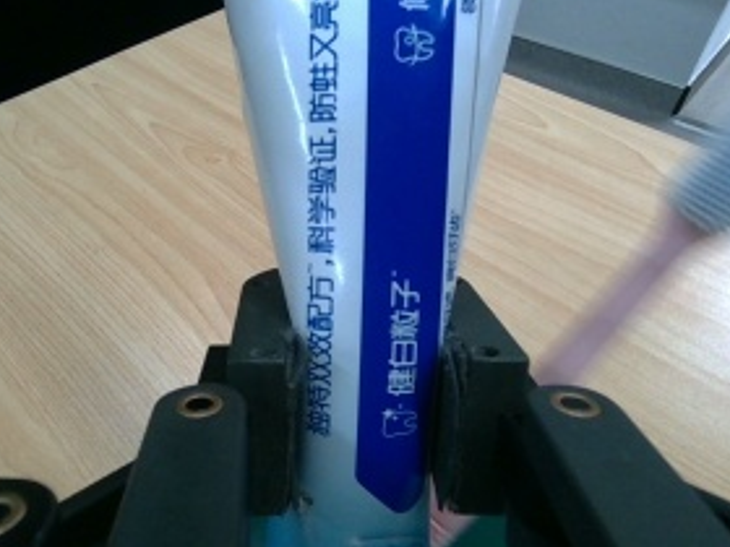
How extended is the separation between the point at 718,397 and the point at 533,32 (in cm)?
148.7

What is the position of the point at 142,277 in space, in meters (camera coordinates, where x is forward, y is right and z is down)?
(0.266, -0.109, 0.002)

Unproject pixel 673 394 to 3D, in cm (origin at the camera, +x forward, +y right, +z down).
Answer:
(23.8, 12.1, 4.8)

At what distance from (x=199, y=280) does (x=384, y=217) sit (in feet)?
0.688

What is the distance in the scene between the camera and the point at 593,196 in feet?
1.044

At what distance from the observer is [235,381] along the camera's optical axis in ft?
0.239

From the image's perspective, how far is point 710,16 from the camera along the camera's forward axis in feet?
4.271

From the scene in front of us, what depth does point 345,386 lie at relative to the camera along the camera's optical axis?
80 mm

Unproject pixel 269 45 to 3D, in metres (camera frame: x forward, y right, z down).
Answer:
(0.070, -0.012, -0.028)

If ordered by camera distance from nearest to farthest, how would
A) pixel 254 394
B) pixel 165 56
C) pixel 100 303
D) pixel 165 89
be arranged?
pixel 254 394
pixel 100 303
pixel 165 89
pixel 165 56

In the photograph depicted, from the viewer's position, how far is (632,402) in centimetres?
23.5

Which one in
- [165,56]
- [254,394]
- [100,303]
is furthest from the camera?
[165,56]

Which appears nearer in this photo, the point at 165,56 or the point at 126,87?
the point at 126,87

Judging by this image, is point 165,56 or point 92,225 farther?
point 165,56

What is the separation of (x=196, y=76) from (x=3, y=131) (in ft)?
0.439

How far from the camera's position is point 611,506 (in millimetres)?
56

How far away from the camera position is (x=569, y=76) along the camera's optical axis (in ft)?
5.030

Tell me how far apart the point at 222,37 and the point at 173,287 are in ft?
0.841

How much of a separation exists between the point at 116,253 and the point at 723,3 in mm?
1436

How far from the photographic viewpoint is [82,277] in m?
0.264

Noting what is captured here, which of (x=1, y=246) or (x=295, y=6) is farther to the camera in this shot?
(x=1, y=246)

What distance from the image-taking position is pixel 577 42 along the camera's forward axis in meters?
1.480

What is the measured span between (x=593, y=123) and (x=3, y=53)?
0.492 meters
